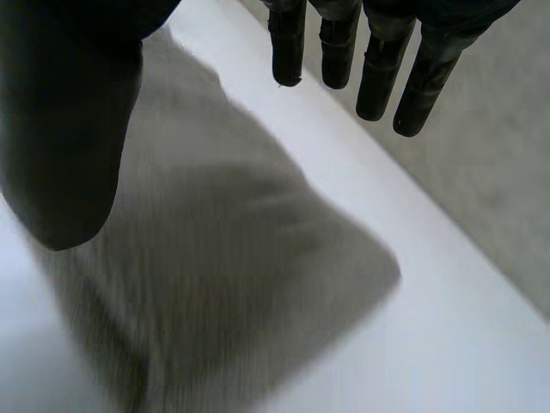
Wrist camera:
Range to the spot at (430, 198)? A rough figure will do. Roughly 60 cm.
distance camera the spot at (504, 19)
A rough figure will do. The camera is 51 cm from the spot at (504, 19).
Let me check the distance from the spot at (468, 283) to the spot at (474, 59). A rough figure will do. It comes to 35 cm.
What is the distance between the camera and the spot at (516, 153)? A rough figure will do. Roughly 52 cm.
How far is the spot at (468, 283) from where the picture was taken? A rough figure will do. Estimated at 49 cm.
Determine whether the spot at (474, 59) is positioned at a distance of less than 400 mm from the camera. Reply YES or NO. NO
